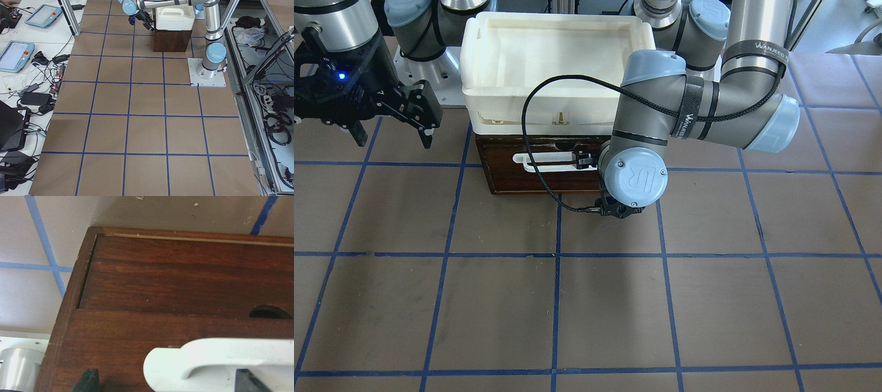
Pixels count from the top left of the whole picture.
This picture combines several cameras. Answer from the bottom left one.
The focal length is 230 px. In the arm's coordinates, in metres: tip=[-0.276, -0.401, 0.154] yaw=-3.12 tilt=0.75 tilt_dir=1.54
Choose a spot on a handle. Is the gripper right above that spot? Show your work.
Handle: pixel (219, 364)
Where the gripper would land: (165, 367)
Gap right in the image ≈ 0.031 m
Gap up in the image ≈ 0.025 m
Image right, in the arm's axes = (cos(yaw), sin(yaw)) = (cos(-3.12), sin(-3.12)) = (-1.000, -0.022)
Image up, in the arm's axes = (-sin(yaw), cos(yaw)) = (0.022, -1.000)
Move = gap right × image right + gap up × image up = 0.031 × (-1.000, -0.022) + 0.025 × (0.022, -1.000) = (-0.030, -0.026) m
Target = tip + move = (-0.276, -0.401) + (-0.030, -0.026) = (-0.306, -0.427) m
Length of the move = √((-0.030)² + (-0.026)²) = 0.040 m
Lined up (within 0.02 m)? 0.040 ≥ 0.02, so no
